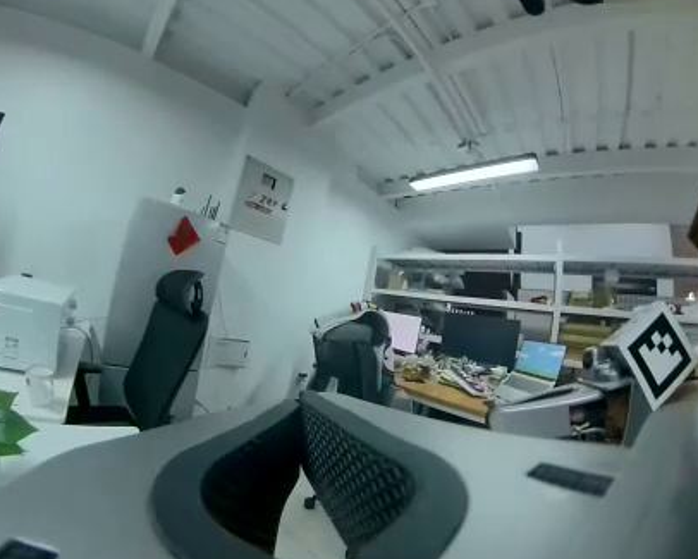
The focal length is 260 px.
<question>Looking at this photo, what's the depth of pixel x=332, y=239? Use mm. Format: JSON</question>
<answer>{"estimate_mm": 2752}</answer>
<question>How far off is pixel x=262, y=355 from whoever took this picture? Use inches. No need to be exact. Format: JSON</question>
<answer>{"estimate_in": 76}</answer>
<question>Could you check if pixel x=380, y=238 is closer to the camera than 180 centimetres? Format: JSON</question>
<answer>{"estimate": false}</answer>
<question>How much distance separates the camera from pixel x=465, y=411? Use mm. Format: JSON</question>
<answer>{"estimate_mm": 1388}</answer>
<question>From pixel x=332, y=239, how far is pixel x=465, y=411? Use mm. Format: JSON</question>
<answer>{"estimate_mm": 1989}</answer>
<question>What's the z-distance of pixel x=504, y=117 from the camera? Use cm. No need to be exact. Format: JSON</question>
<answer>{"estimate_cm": 190}</answer>
